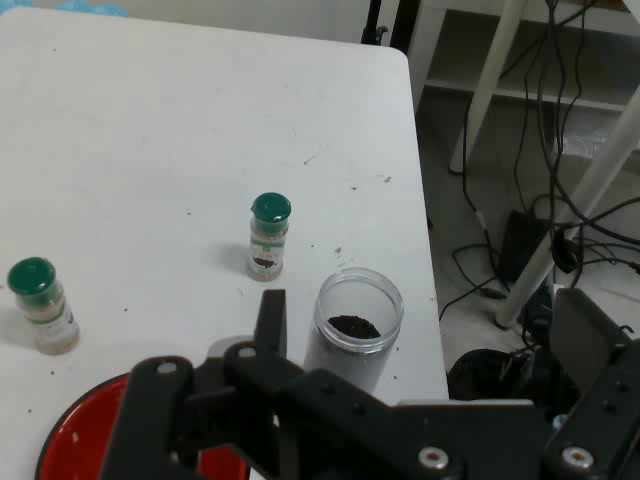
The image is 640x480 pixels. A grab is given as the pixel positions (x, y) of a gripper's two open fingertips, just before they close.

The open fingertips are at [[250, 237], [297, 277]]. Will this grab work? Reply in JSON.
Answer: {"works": false, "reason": "finger_hits_object"}

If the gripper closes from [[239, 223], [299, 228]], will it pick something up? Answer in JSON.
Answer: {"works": true}

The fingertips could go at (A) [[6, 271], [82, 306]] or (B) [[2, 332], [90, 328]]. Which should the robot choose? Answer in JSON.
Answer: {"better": "A", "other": "misses"}

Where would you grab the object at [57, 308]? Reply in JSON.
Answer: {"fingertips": [[4, 309], [73, 281]]}

